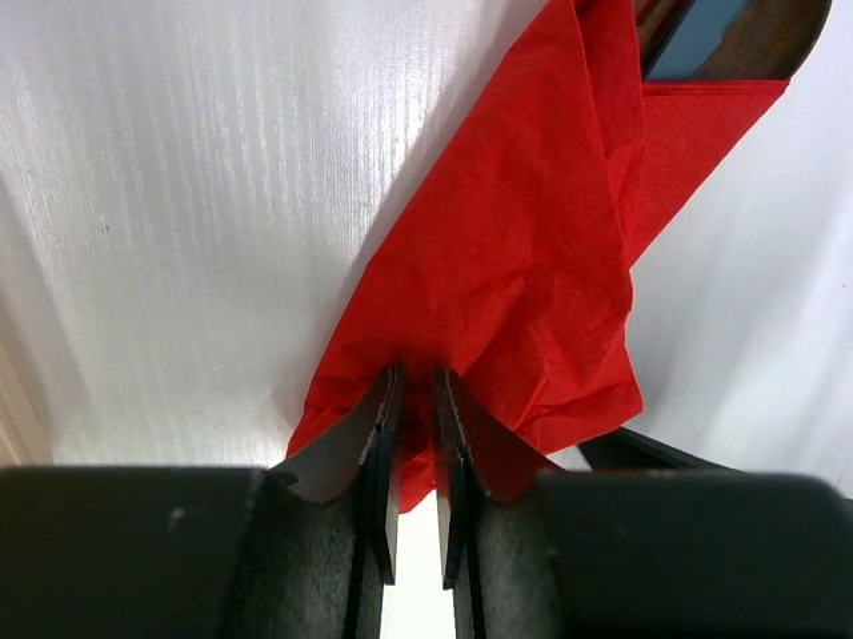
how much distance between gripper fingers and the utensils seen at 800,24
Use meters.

0.149

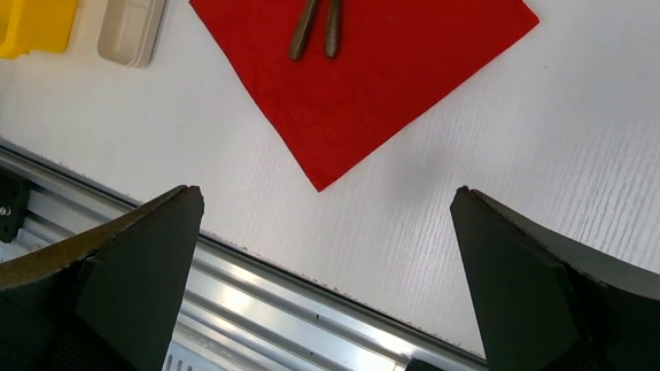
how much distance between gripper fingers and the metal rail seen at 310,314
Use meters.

0.236

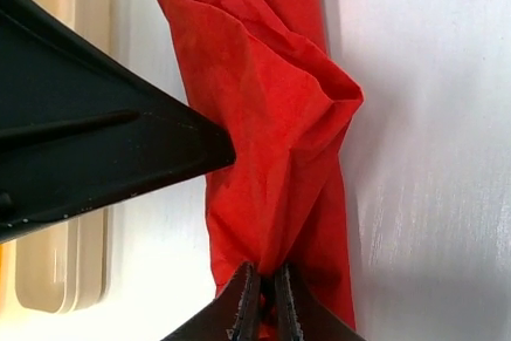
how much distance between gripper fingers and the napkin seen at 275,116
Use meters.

0.052

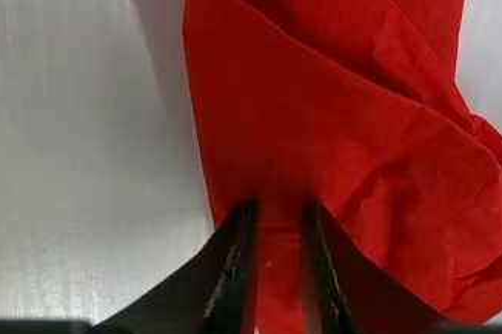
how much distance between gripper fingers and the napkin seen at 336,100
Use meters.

0.037

